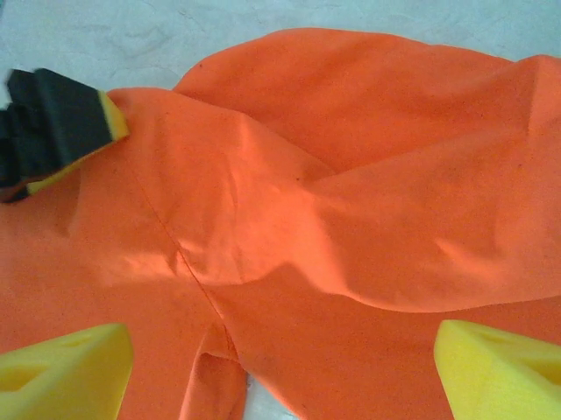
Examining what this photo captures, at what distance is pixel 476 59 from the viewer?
9.58 inches

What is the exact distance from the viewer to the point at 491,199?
213 millimetres

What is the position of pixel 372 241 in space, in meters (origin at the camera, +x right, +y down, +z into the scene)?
(0.063, 0.020, 0.228)

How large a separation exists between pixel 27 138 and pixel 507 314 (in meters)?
0.31

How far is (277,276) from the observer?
0.26 meters

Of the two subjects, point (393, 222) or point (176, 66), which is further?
point (176, 66)

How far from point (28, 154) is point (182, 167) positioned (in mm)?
102

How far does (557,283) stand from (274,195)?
177 mm

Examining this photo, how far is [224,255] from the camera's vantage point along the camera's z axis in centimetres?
26.1

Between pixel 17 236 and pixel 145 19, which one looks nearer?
pixel 17 236

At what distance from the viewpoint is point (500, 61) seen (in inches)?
9.51

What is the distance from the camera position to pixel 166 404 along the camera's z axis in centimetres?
27.7

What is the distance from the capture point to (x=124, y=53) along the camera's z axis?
39.0 cm

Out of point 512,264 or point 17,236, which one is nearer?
point 512,264

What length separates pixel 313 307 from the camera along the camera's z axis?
0.822 feet

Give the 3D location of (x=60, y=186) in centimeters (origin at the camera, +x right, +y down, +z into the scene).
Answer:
(-18.7, -2.1, 29.7)

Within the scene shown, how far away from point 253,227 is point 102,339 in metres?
0.17
